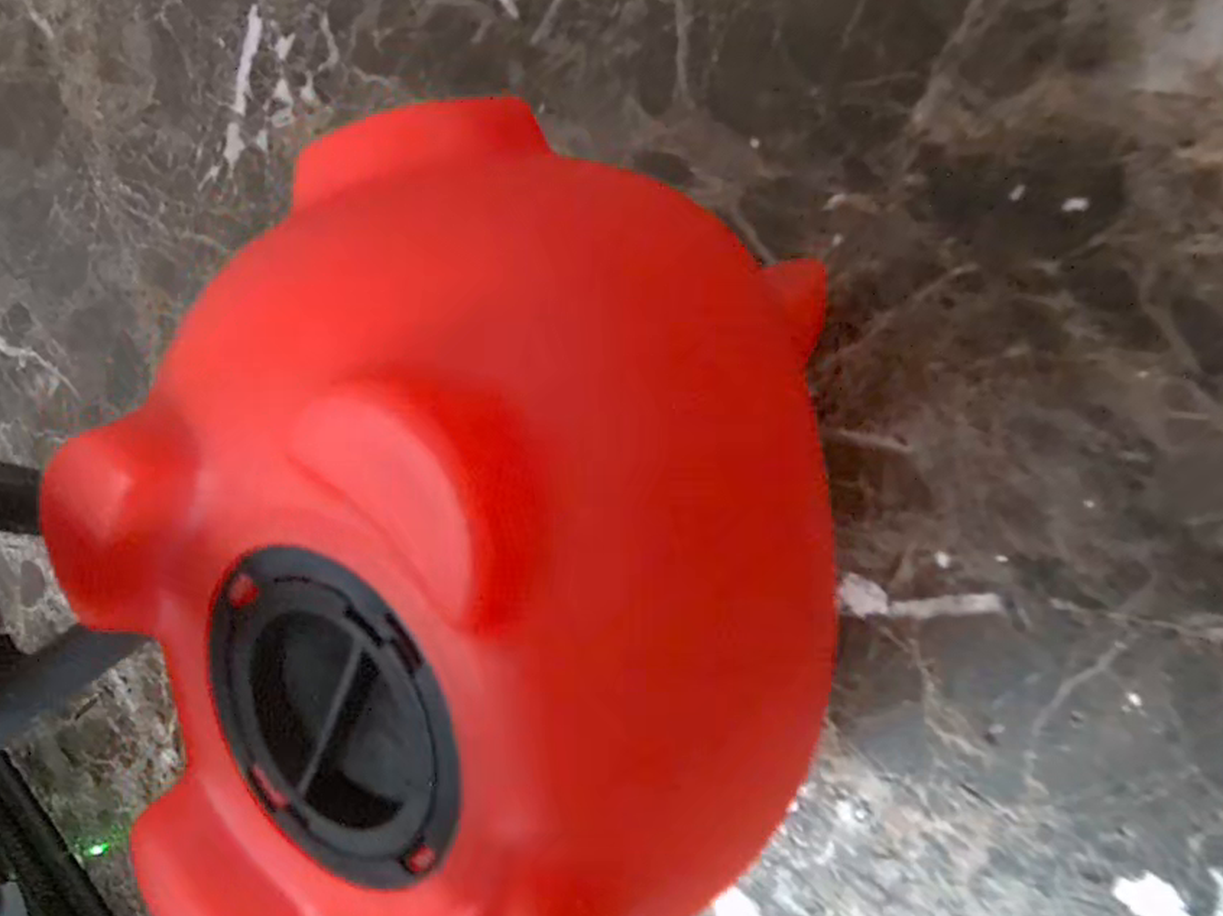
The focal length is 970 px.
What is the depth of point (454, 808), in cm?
11.0
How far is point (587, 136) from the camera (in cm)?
20.8
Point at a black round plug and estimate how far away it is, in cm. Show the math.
Location: (334, 721)
Edge pixels: (242, 562), (428, 875)
Apparent span = √((428 − 242)² + (875 − 562)²) = 364 px
True span ≈ 4.2 cm
Distance from the camera = focal length × true span ÷ apparent span = 970 × 4.2 ÷ 364 = 11.2 cm
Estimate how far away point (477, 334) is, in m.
0.106
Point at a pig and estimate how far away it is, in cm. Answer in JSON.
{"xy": [542, 515], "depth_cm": 10.0}
